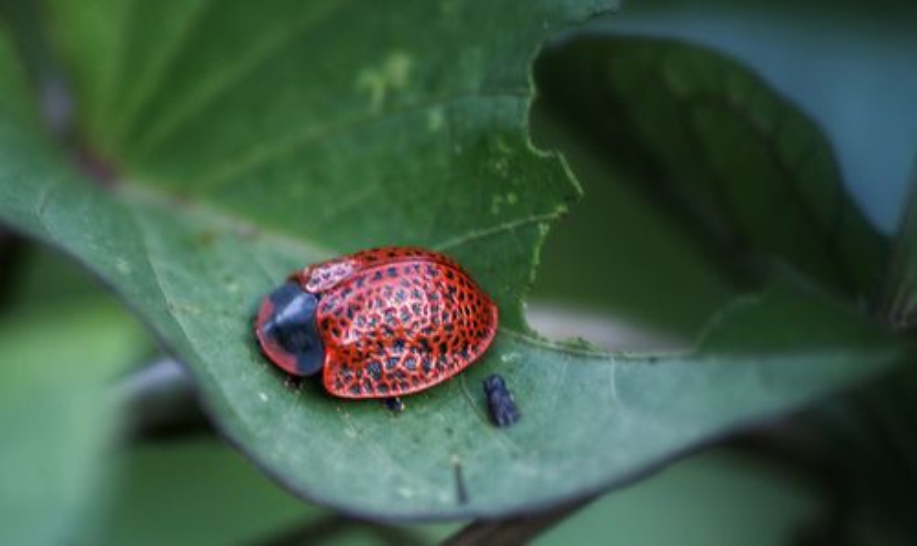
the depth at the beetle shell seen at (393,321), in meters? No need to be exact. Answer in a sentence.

Looking through the camera, the beetle shell seen at (393,321) is about 0.09 meters away.

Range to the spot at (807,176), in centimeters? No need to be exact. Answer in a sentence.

The distance from the camera to the spot at (807,176) is 10 centimeters.

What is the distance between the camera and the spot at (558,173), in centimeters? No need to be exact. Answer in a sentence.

In camera coordinates, the spot at (558,173) has a depth of 9 centimeters.

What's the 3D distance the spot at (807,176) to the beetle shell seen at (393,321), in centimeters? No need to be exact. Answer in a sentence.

The real-world distance between the spot at (807,176) and the beetle shell seen at (393,321) is approximately 2 centimeters.

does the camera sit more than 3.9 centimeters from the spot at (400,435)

yes

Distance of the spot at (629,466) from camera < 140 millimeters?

yes

